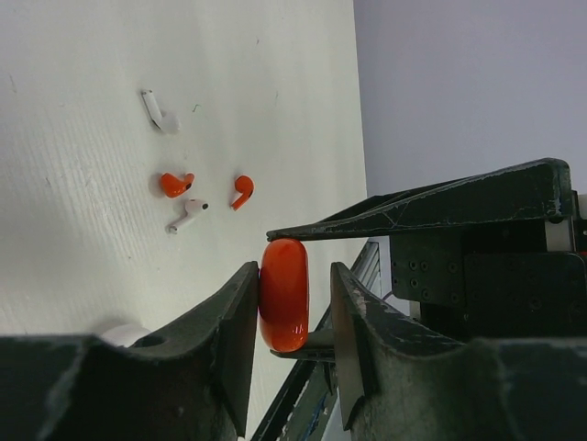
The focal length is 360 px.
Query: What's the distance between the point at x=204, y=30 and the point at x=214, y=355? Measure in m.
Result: 0.274m
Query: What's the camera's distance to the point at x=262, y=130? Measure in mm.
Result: 356mm
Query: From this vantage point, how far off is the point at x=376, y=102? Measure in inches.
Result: 29.6in
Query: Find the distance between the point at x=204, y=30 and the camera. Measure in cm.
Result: 27.0cm
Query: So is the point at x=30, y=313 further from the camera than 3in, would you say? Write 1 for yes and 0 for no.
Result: 1
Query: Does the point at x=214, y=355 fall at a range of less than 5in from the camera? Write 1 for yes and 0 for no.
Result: 1
